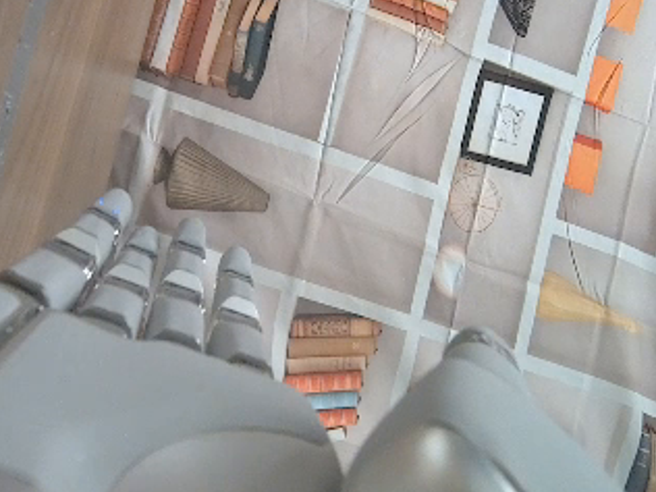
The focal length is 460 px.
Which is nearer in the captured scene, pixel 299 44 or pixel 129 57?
pixel 129 57

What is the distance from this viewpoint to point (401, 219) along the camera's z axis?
58.5 centimetres

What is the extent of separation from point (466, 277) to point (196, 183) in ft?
1.125

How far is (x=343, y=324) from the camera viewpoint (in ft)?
1.849

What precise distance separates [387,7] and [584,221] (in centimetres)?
34.9

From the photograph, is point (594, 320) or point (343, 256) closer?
point (343, 256)

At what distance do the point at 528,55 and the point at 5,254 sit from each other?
0.624m

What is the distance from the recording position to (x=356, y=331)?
1.863 ft

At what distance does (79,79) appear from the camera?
306 millimetres

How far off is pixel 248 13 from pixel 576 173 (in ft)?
1.465

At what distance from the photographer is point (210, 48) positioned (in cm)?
51.8

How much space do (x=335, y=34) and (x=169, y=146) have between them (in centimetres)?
23.6

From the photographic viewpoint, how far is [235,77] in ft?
1.728

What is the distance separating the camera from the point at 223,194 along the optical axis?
521 millimetres

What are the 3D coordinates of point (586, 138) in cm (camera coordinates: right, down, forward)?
(31.3, -12.7, 65.5)

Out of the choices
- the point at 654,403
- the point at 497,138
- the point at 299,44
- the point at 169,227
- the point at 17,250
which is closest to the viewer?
the point at 17,250

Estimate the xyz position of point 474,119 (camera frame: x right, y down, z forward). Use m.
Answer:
(0.171, -0.145, 0.612)

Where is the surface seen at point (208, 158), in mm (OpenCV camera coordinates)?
(-141, -94, 516)

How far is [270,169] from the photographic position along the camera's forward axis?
53.9cm

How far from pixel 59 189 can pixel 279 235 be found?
0.269 metres

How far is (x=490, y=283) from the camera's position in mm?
617

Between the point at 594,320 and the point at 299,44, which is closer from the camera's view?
the point at 299,44

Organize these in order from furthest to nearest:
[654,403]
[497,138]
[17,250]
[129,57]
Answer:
[654,403]
[497,138]
[129,57]
[17,250]
